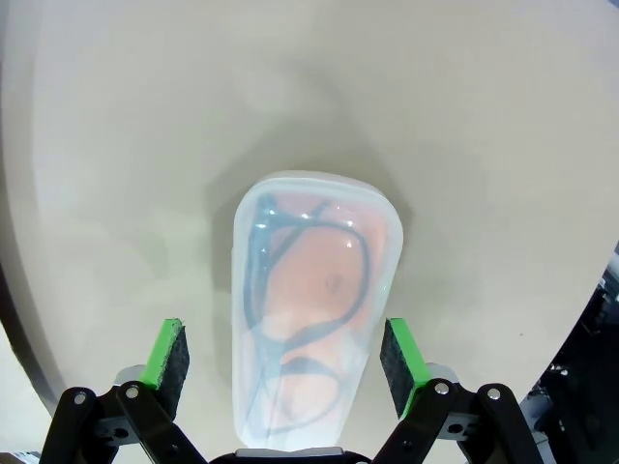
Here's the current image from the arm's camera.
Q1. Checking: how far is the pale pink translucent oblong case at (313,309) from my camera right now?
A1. 15.0 centimetres

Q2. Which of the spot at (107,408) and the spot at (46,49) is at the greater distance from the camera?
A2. the spot at (46,49)

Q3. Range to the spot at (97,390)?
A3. 22.0 centimetres

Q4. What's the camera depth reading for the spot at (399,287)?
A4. 15.6 centimetres

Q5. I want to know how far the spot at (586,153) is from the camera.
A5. 12.0 centimetres

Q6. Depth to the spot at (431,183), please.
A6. 13.3 centimetres

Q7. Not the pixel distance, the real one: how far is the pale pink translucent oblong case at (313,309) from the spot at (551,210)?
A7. 11.9 centimetres

